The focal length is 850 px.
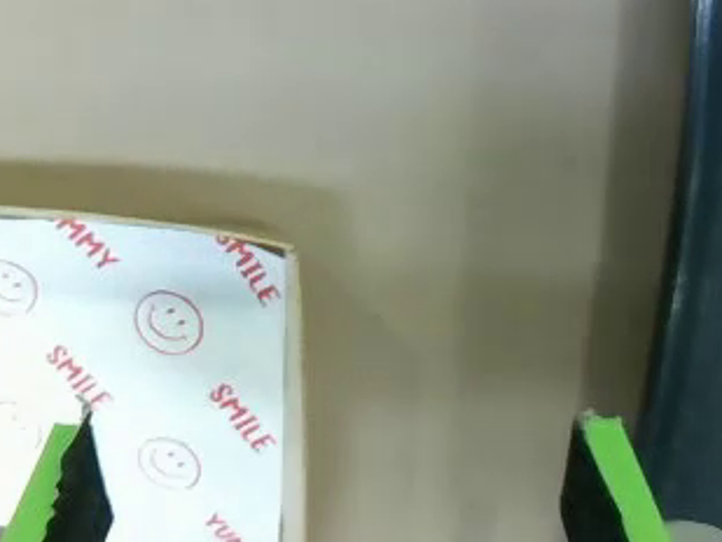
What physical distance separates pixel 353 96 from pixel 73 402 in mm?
112

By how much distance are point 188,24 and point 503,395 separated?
117 mm

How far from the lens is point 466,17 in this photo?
0.17m

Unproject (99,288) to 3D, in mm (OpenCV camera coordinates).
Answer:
(-65, 5, 204)

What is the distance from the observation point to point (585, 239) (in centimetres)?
19.1

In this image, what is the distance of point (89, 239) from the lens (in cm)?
19.9

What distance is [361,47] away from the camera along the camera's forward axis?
0.586ft

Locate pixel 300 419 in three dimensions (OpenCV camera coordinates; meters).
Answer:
(-0.015, 0.038, 0.214)

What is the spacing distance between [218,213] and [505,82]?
7.3cm

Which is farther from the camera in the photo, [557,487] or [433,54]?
[557,487]

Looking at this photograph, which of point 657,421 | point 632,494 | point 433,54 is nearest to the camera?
point 632,494

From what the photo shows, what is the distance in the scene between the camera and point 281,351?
0.21m

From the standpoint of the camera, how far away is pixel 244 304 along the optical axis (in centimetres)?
20.3

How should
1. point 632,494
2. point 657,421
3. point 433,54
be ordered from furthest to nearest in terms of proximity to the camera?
point 657,421
point 433,54
point 632,494

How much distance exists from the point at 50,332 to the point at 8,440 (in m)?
0.04

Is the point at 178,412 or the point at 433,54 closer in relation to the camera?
the point at 433,54

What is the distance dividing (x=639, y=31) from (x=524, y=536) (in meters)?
0.14

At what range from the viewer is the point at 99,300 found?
0.21 meters

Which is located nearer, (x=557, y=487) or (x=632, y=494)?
(x=632, y=494)

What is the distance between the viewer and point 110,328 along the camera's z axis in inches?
8.25

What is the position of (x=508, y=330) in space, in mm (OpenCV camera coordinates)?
(35, 15, 201)

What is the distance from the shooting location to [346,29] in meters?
0.18

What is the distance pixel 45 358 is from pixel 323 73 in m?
0.11
